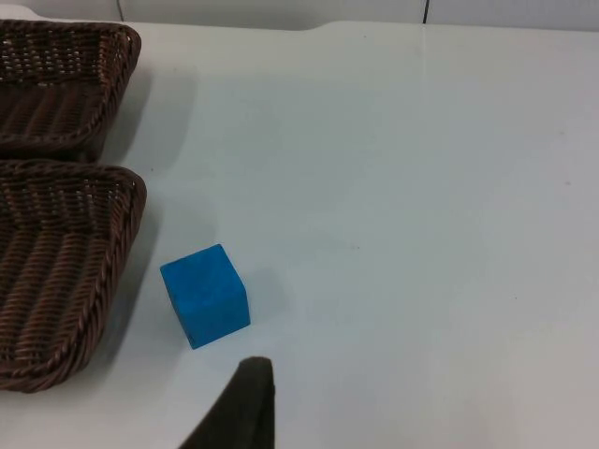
What's the distance from my viewpoint to the surface at [329, 176]?
Options: 84.2 centimeters | 55.3 centimeters | 195.4 centimeters | 128.3 centimeters
-> 55.3 centimeters
How far away from the viewer does the blue cube at [204, 295] sit?
Options: 40.7 centimeters | 11.4 centimeters | 76.9 centimeters | 21.5 centimeters
-> 40.7 centimeters
Give me the range from the camera to the surface at [406, 221].
Options: 34.5 centimeters | 51.5 centimeters
-> 51.5 centimeters
Tell me how far into the scene the surface at [544, 332] sits, measured from the camera.
Options: 44.1 centimeters | 24.1 centimeters
-> 44.1 centimeters
Identify the one closer to the camera: the surface at [75, 81] or the surface at [380, 18].
Options: the surface at [75, 81] | the surface at [380, 18]
-> the surface at [75, 81]
What is the distance between the camera and the surface at [124, 408]?
Options: 40.6 centimeters | 57.7 centimeters
-> 40.6 centimeters
From this vantage point, how far off is the surface at [341, 263]?
Options: 81.7 centimeters | 137.3 centimeters | 48.6 centimeters
-> 48.6 centimeters
